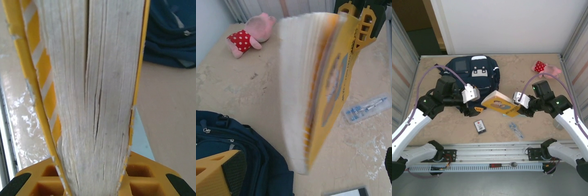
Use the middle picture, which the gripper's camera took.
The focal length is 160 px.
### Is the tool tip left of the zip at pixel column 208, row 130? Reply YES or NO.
NO

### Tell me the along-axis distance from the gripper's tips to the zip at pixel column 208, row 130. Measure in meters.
0.244

